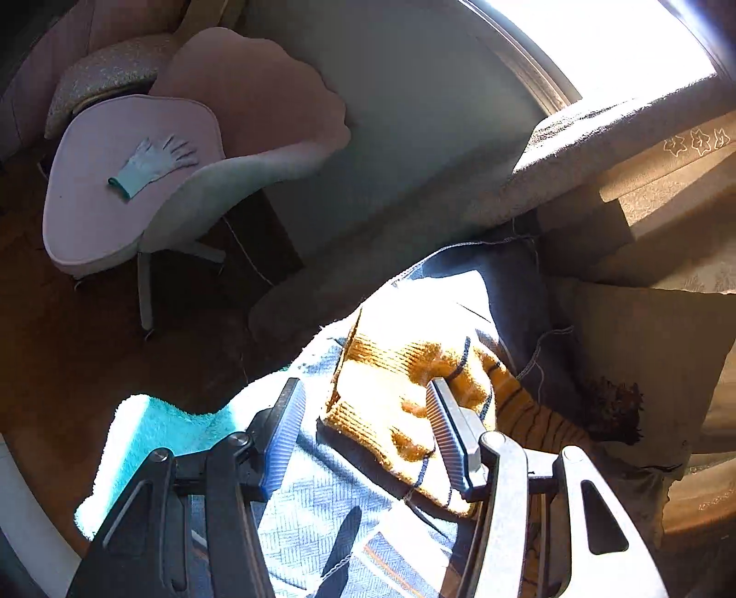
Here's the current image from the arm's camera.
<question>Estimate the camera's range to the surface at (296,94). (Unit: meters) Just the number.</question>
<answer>0.416</answer>
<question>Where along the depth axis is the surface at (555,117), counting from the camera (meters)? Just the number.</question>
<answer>0.202</answer>
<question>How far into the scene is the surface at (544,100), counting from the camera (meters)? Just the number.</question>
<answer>0.224</answer>
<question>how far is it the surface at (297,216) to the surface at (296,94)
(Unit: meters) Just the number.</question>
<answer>0.355</answer>
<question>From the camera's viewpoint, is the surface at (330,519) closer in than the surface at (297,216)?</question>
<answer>yep</answer>
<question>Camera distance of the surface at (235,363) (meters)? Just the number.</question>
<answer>0.771</answer>
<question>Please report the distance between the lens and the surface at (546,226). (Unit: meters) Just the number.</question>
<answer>0.318</answer>
